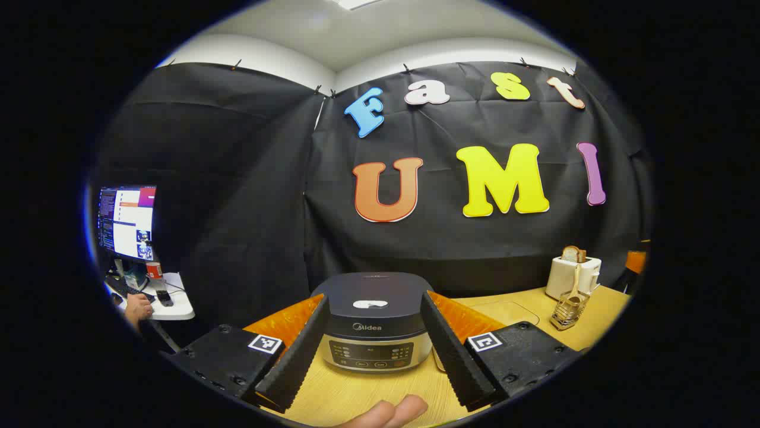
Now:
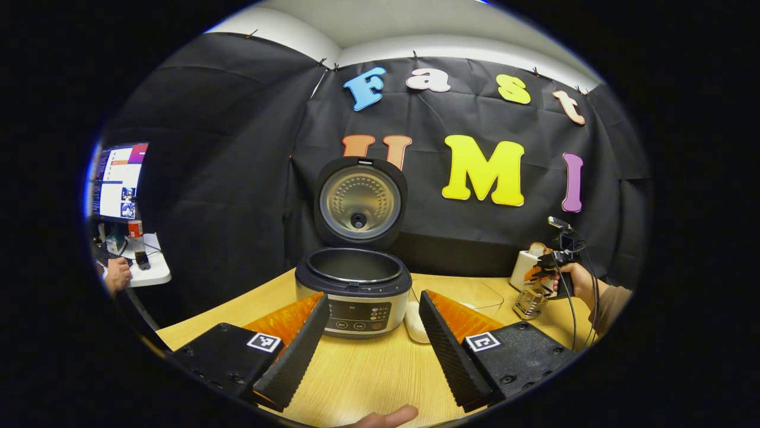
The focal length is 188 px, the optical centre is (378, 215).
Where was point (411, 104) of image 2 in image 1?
[415, 122]
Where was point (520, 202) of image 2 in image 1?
[545, 207]
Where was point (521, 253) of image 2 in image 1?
[554, 261]
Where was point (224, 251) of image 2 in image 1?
[248, 289]
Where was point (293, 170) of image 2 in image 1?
[308, 207]
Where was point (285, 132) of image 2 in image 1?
[295, 167]
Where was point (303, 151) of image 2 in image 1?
[316, 186]
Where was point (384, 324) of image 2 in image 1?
[407, 361]
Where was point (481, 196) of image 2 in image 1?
[504, 208]
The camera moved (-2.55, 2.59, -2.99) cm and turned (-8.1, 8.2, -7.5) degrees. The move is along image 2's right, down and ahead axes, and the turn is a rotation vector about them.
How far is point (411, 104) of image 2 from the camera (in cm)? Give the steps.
Same point in image 1: (415, 122)
Lens distortion: too large to triangulate
Depth by eye: about 70.9 cm
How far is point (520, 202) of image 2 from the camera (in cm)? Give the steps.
Same point in image 1: (545, 207)
Lens distortion: too large to triangulate
Depth by eye: about 56.7 cm
